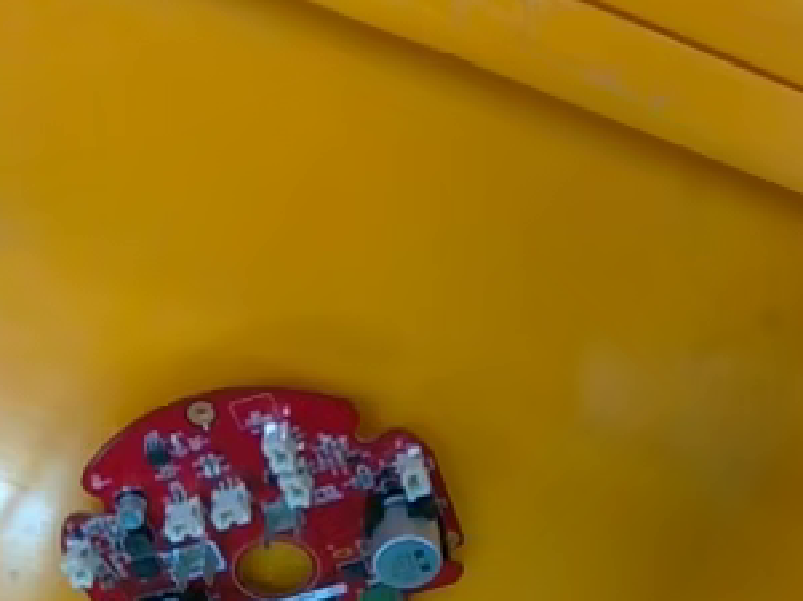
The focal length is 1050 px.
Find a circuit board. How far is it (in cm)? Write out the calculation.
Location: (220, 492)
Opposite edges: (62, 531), (460, 531)
Apparent size = 460 − 62 = 398 px
Actual size ≈ 9.4 cm
Depth = focal length × actual size / apparent size = 1050 × 9.4 / 398 = 24.8 cm
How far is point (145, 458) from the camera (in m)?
0.236
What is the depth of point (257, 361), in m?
0.246
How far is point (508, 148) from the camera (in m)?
0.232
